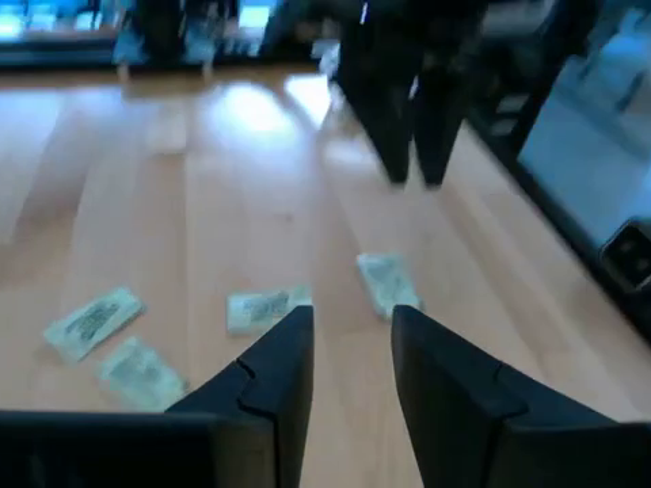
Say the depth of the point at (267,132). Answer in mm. 450 millimetres
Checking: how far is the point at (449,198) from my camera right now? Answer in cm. 41.1 centimetres
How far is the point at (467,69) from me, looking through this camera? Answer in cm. 27.5 centimetres
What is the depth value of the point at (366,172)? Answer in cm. 42.2 centimetres
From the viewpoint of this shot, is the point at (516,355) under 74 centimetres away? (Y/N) Y
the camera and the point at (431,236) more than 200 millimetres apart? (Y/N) Y
